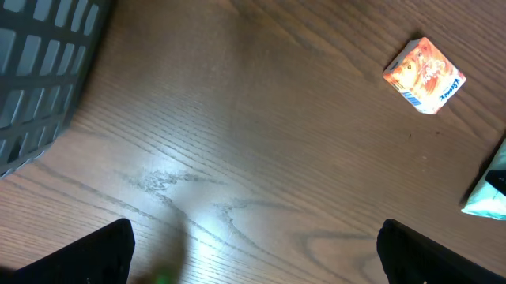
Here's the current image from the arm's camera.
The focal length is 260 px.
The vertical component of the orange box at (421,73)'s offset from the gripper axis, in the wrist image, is 2 centimetres up.
